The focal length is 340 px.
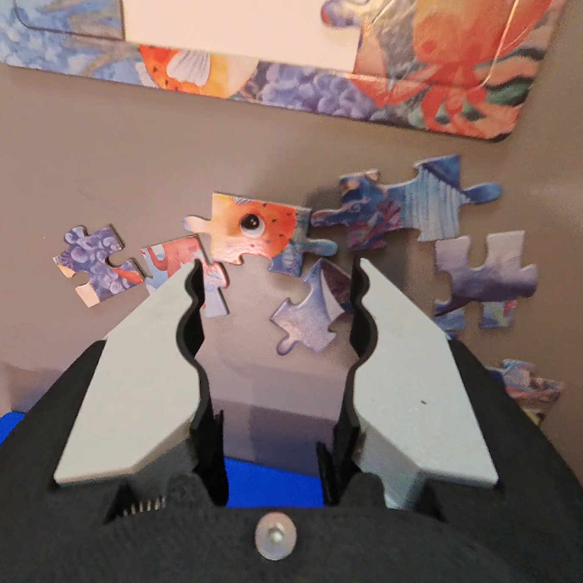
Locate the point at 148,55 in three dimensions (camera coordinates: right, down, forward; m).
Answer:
(-0.059, -0.097, 0.140)

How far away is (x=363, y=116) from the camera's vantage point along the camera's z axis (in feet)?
0.454

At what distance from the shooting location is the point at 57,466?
0.195 ft

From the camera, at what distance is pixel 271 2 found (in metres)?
0.128

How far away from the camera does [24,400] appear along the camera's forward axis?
0.833 feet

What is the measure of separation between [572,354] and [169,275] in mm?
204

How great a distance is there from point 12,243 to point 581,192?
10.97 inches

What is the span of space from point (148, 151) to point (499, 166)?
0.492ft

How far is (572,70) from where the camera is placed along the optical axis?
12.4cm

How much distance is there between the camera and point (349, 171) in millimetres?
149

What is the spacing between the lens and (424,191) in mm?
147

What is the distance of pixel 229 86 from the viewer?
0.141 metres

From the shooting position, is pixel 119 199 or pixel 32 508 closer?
pixel 32 508

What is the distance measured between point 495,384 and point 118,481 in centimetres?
8.0

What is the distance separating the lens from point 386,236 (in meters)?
0.158

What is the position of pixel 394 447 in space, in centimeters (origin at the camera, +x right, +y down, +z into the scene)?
(1.9, 2.9, 6.5)

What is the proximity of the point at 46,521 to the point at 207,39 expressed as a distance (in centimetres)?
16.0

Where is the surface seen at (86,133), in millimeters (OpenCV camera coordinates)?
(-96, -74, 159)
